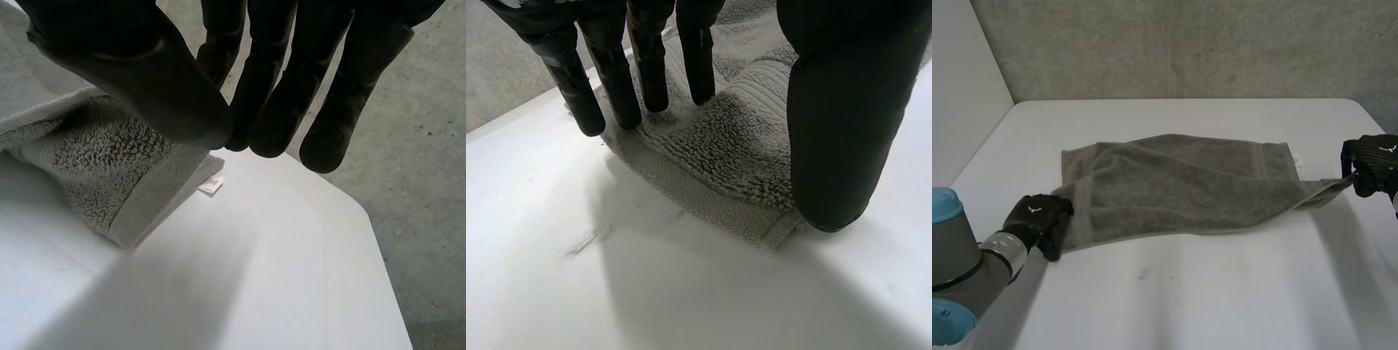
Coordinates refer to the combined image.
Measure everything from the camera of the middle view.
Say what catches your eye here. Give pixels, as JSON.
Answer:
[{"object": "towel", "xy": [736, 146]}]

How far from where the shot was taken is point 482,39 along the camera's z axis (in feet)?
1.738

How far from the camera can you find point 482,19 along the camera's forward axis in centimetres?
51.8

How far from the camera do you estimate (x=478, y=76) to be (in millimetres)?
549

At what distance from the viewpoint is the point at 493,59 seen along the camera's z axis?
54.8 centimetres
